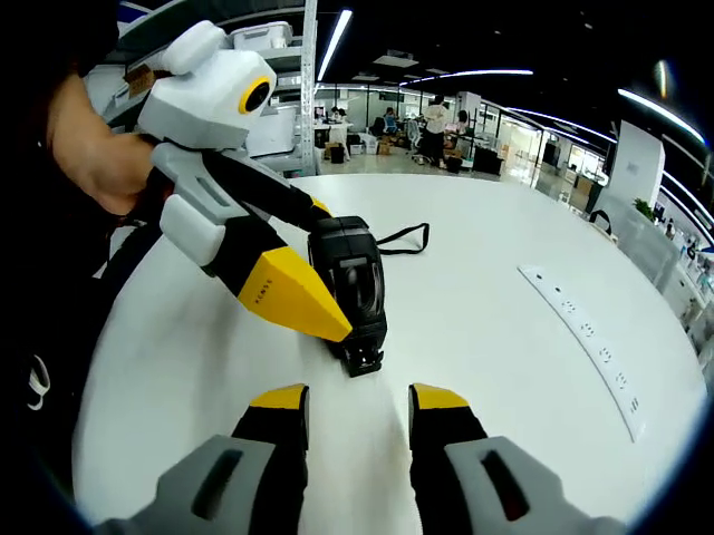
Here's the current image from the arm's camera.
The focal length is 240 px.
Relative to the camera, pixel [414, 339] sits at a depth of 185 mm.
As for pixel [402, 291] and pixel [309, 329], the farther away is pixel [402, 291].
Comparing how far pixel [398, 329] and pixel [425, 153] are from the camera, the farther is pixel [425, 153].
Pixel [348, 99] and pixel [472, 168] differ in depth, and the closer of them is pixel [472, 168].
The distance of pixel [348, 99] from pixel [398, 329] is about 6228 mm.
